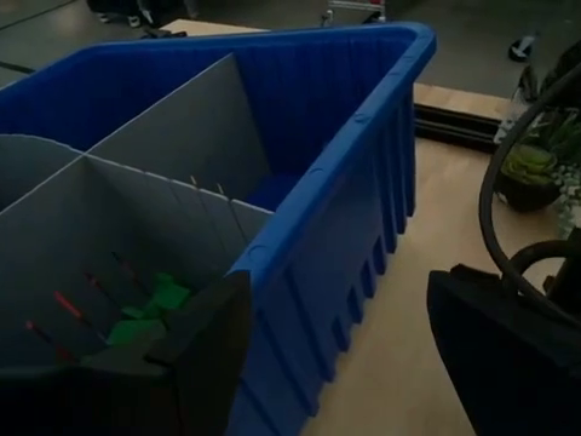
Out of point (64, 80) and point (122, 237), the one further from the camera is point (64, 80).
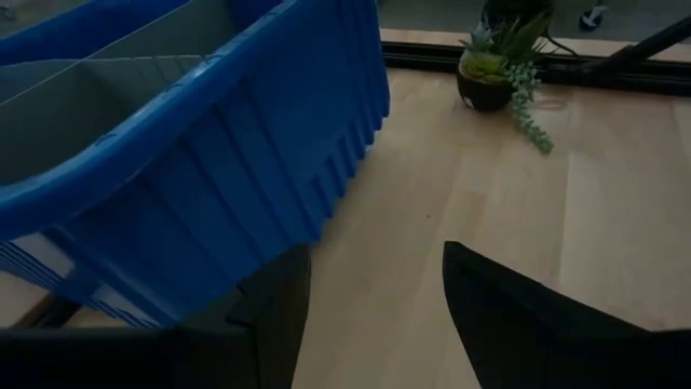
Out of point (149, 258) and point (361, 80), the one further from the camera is point (361, 80).
